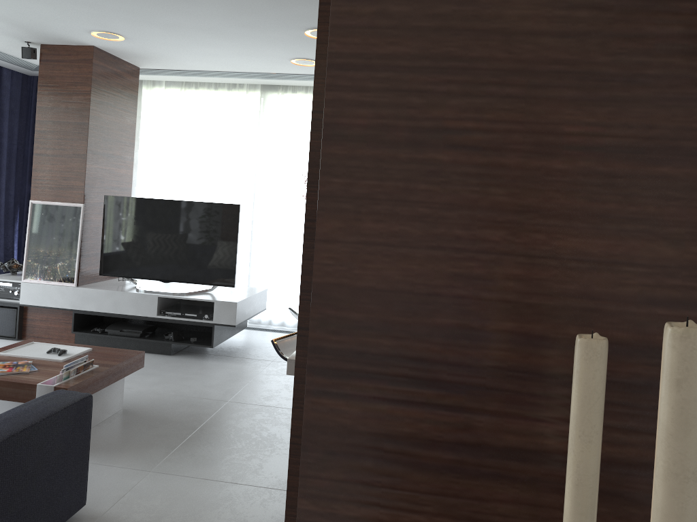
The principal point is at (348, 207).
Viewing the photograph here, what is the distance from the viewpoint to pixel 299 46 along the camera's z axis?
4675mm

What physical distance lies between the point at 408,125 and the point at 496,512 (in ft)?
1.03

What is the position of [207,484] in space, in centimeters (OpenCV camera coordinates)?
(-66, 129, 280)

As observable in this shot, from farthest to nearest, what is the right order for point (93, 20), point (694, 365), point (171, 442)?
point (93, 20) → point (171, 442) → point (694, 365)

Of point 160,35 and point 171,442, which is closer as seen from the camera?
point 171,442

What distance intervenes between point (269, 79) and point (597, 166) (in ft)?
18.8

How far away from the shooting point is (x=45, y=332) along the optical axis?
5.14 meters

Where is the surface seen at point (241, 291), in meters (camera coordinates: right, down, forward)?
(-0.96, 0.76, 5.39)

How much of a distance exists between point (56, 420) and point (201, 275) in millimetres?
2857

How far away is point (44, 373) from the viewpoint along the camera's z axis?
3203 millimetres

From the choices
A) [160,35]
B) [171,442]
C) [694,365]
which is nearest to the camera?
[694,365]

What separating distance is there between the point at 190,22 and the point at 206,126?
2.42 m

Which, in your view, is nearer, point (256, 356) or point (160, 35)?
point (160, 35)

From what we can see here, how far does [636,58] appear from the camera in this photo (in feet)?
1.51

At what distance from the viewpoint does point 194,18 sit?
13.5 ft

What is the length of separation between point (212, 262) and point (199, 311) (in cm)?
42

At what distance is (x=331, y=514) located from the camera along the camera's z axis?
494 millimetres

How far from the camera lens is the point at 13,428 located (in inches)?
81.0

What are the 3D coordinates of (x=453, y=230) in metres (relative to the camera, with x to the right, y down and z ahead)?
(0.08, 0.02, 0.48)

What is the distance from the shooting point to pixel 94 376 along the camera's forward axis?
323cm

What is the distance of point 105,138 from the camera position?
211 inches

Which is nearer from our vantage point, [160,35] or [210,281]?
[160,35]

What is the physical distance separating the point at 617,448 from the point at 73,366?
3.28 meters
